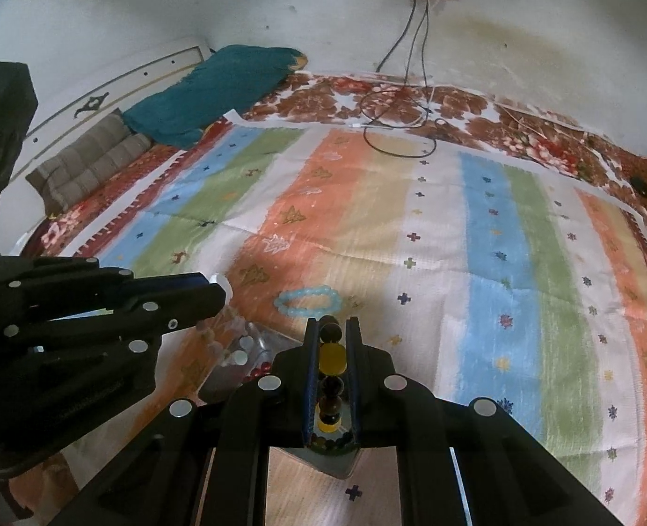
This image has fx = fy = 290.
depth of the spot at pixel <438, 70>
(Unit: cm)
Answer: 75 centimetres
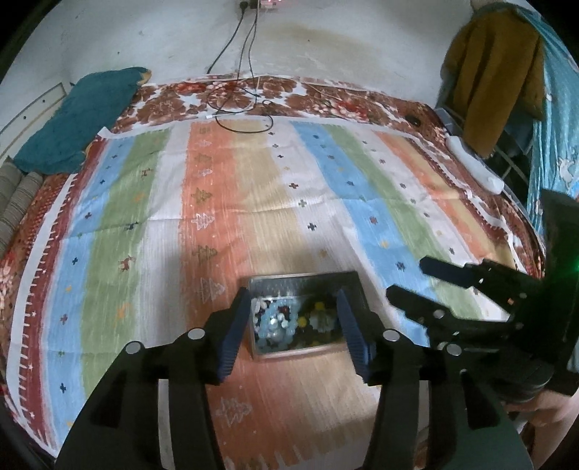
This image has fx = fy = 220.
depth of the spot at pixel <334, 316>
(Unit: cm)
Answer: 30 centimetres
